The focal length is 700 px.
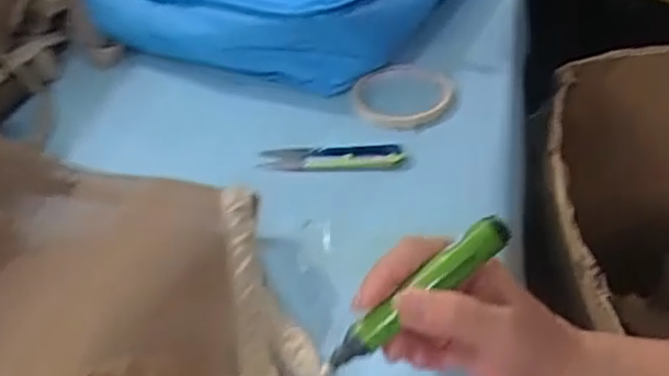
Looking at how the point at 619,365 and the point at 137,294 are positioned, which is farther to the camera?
the point at 137,294

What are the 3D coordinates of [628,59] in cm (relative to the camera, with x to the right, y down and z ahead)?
(30.9, -13.5, 71.5)

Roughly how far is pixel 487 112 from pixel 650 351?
11.70 inches

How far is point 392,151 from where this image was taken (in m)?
0.571

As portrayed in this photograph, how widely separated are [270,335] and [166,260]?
0.125m

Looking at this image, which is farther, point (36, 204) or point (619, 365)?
point (36, 204)

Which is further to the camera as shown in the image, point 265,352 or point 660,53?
point 660,53

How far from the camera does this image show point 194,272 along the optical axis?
0.526 metres

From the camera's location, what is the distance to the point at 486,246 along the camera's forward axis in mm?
357

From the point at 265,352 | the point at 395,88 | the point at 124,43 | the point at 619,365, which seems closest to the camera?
the point at 619,365

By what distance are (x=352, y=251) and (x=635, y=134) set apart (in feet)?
1.428

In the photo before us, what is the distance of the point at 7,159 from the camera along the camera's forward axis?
20.50 inches

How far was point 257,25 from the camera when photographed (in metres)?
0.620

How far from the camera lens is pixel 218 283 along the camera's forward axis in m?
0.532

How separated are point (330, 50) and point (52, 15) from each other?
302 millimetres

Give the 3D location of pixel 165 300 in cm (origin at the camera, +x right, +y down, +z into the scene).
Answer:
(-12.3, 8.3, 52.8)

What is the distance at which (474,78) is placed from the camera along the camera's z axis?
662 mm

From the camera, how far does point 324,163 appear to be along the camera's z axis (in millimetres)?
577

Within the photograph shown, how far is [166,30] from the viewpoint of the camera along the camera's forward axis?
0.674 metres

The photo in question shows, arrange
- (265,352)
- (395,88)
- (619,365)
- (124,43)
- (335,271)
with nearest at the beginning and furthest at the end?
(619,365) → (265,352) → (335,271) → (395,88) → (124,43)

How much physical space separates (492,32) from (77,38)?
42.3 cm

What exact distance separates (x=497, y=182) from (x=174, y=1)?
1.105 ft

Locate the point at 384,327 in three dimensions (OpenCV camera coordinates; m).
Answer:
(0.026, 0.071, 0.358)
